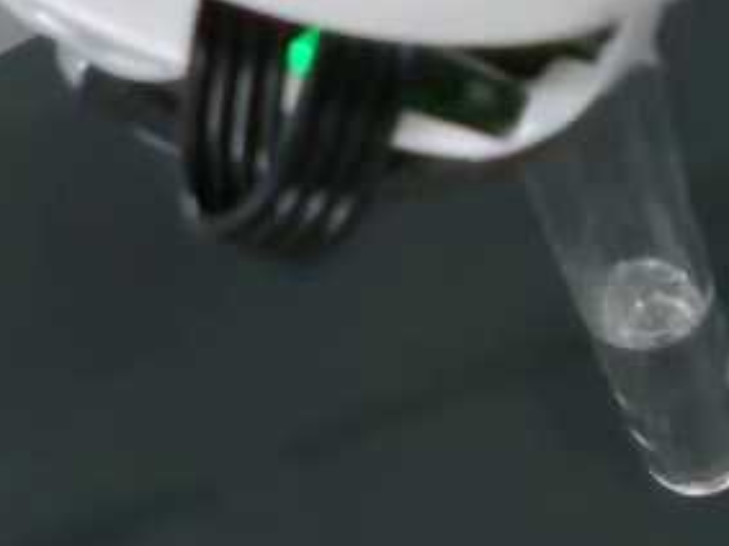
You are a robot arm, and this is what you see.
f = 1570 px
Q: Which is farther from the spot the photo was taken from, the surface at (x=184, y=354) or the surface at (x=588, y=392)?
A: The surface at (x=184, y=354).
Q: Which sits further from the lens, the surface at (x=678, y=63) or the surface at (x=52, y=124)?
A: The surface at (x=52, y=124).
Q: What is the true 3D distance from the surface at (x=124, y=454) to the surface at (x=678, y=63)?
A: 251 mm.
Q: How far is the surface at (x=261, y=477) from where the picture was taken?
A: 559 mm.
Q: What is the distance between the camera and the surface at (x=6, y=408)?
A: 644 mm.
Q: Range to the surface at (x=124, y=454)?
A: 595 mm.
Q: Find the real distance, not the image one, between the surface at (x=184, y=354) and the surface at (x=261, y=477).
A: 79 mm.
